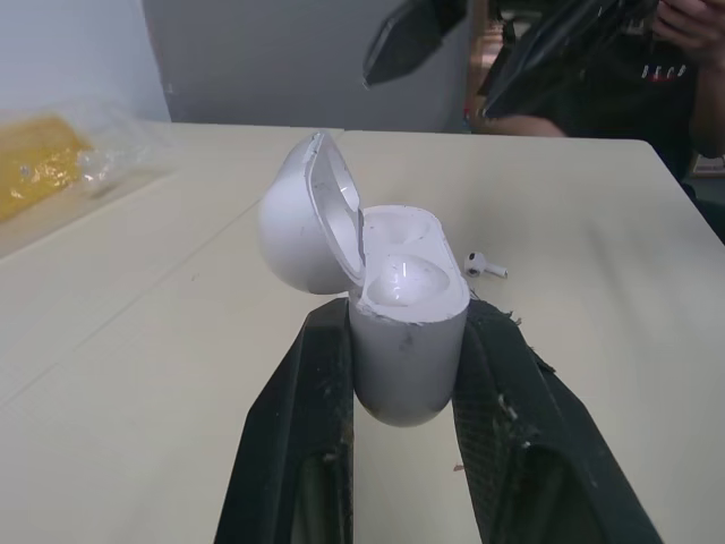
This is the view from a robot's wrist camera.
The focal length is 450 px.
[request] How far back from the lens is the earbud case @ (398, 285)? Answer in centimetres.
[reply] ~7.8 cm
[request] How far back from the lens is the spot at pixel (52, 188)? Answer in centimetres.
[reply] ~43.5 cm
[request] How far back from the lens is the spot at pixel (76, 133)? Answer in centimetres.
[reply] ~47.1 cm
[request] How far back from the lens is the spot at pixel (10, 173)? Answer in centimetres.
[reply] ~41.4 cm
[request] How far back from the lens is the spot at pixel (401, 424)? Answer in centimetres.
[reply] ~8.3 cm
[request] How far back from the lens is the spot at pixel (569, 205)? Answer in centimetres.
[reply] ~38.1 cm
